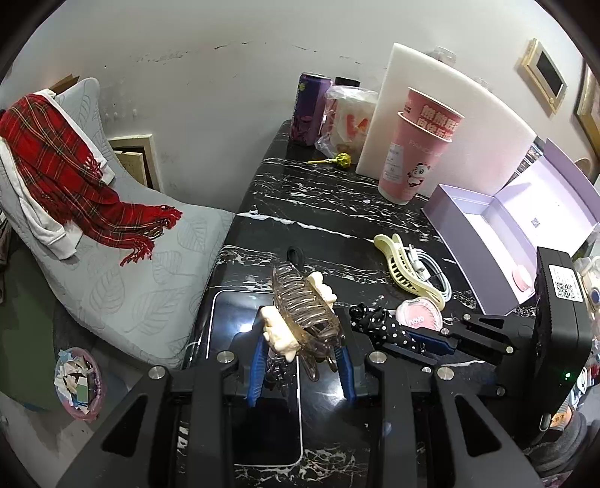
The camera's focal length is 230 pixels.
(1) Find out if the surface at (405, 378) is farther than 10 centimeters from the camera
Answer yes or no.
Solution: no
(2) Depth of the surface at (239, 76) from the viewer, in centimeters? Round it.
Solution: ~44 centimeters
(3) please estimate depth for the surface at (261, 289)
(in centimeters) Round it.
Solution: ~21 centimeters
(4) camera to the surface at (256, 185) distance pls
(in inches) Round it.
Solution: ~12 inches
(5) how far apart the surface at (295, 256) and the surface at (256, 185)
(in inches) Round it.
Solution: ~5 inches
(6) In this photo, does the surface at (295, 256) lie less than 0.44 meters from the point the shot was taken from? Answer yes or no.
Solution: yes
